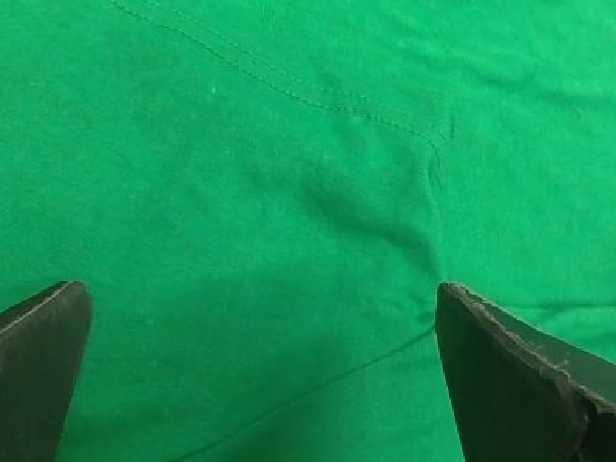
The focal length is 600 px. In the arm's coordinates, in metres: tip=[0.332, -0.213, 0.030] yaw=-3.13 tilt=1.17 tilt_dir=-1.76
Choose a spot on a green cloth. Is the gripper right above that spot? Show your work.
Green cloth: pixel (257, 79)
Spot straight below the gripper: (222, 309)
Error right in the image ≈ 0.009 m
Error up in the image ≈ 0.074 m
Image right, in the arm's axes = (cos(yaw), sin(yaw)) = (cos(-3.13), sin(-3.13)) = (-1.000, -0.012)
Image up, in the arm's axes = (-sin(yaw), cos(yaw)) = (0.012, -1.000)
Move = error right × image right + error up × image up = 0.009 × (-1.000, -0.012) + 0.074 × (0.012, -1.000) = (-0.008, -0.074) m
Target = tip + move = (0.332, -0.213) + (-0.008, -0.074) = (0.324, -0.287) m
Length of the move = √((-0.008)² + (-0.074)²) = 0.074 m
Lined up (within 0.02 m)? 0.074 ≥ 0.02, so no
